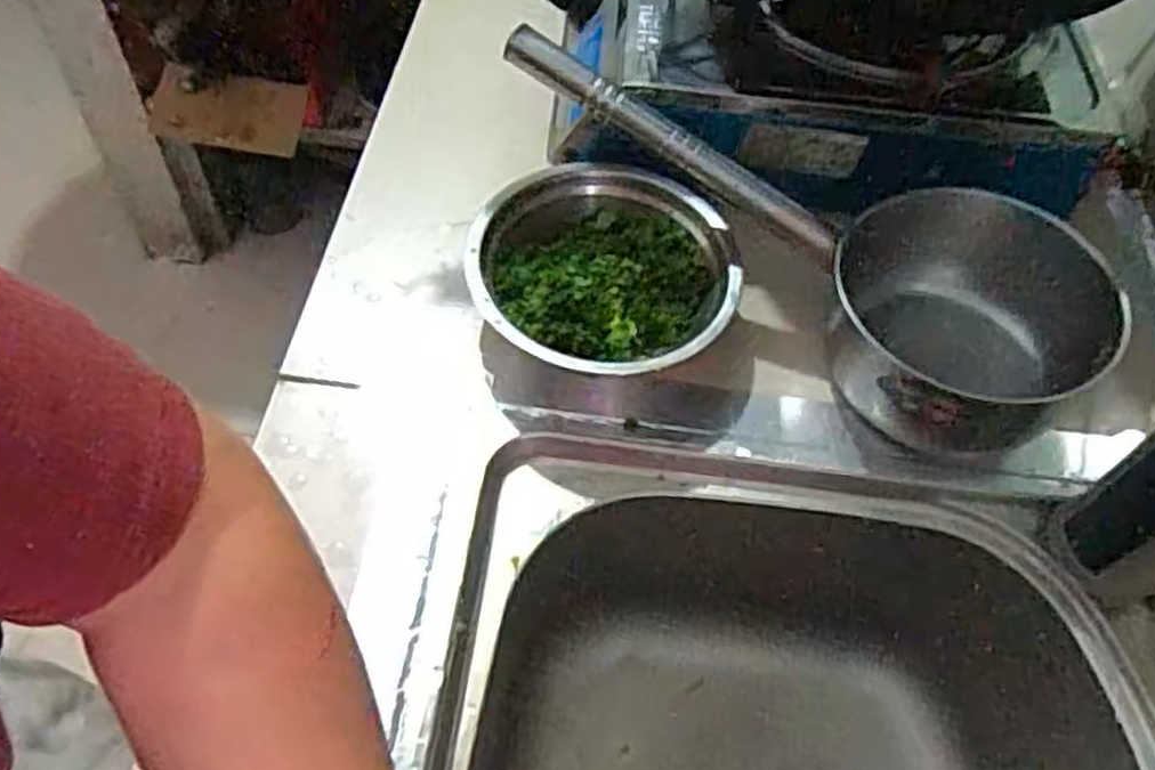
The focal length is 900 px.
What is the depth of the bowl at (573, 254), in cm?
56.8
